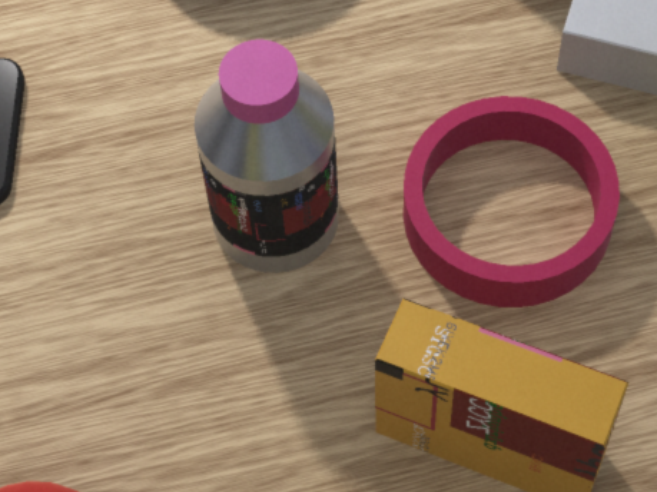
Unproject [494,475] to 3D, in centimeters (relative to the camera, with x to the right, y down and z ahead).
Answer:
(6.6, 9.2, 64.3)

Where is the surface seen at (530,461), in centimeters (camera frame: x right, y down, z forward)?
(7.7, 8.2, 61.4)

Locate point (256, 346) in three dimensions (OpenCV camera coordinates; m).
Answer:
(-0.030, 0.043, 0.678)

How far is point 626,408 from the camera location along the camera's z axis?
66.0 cm

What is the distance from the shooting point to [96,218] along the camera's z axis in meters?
0.710

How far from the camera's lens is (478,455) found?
0.632 m

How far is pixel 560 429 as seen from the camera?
1.896 feet

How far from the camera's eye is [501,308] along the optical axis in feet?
2.240

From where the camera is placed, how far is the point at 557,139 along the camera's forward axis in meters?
0.707

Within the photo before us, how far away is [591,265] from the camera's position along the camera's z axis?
680 mm

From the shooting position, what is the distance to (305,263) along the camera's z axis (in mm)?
694

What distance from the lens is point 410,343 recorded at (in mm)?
595
